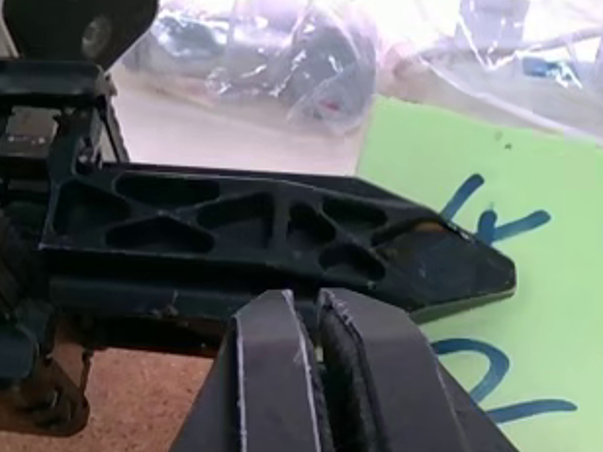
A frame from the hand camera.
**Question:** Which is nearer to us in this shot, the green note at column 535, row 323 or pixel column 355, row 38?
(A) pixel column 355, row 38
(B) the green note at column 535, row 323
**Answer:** B

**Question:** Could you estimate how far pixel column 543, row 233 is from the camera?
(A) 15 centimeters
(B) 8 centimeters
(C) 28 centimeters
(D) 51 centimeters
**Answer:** A

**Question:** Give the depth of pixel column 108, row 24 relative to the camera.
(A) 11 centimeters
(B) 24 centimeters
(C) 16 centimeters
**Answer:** C

